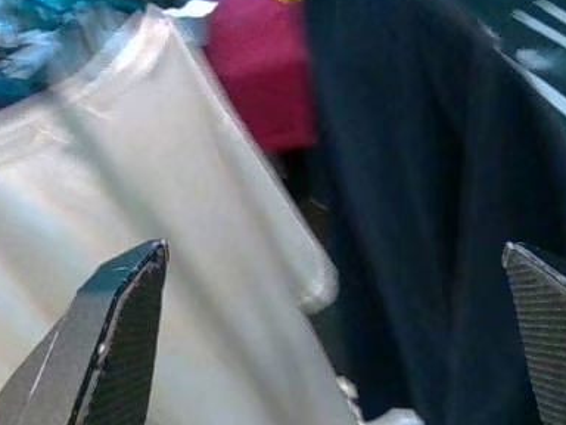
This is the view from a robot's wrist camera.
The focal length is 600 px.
The depth at the spot at pixel (148, 368) is 9 centimeters.
The spot at pixel (74, 359) has a depth from the camera of 8 centimeters.
The picture puts the spot at pixel (257, 297) at a depth of 54 centimeters.
The spot at pixel (137, 291) is at a depth of 9 centimeters.
The picture puts the spot at pixel (280, 332) at a depth of 56 centimeters.
From the spot at pixel (74, 359) to the spot at pixel (131, 53) it is 37 centimeters.
